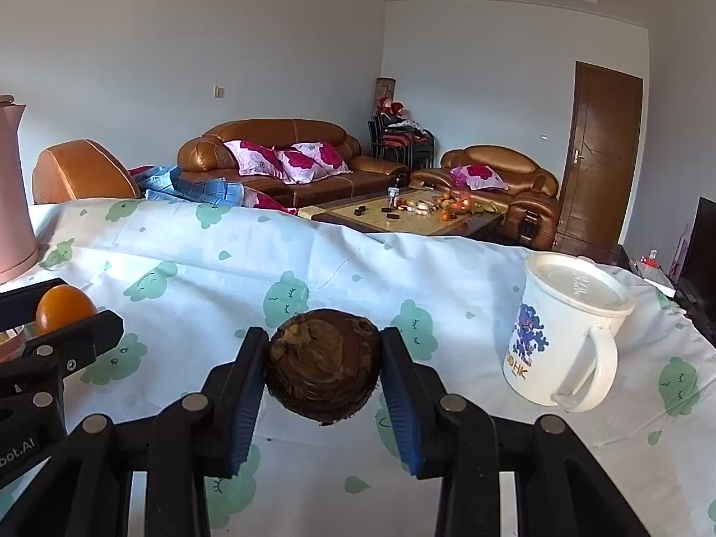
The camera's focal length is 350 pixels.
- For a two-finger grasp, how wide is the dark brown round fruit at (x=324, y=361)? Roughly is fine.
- 0.04 m
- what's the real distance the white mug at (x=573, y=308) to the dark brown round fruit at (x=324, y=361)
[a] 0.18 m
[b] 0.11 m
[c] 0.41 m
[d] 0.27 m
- [a]
